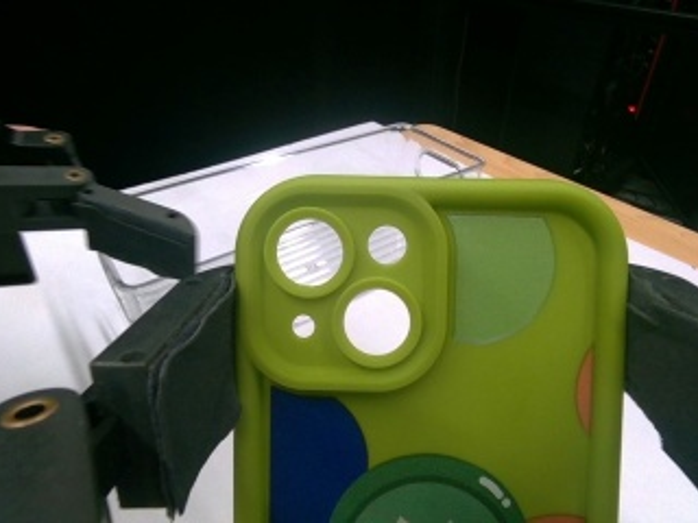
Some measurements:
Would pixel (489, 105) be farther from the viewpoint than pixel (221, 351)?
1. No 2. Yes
2. Yes
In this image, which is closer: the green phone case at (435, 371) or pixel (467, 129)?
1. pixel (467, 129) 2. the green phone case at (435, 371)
2. the green phone case at (435, 371)
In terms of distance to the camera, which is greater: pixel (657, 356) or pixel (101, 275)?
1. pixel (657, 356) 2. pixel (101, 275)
2. pixel (101, 275)
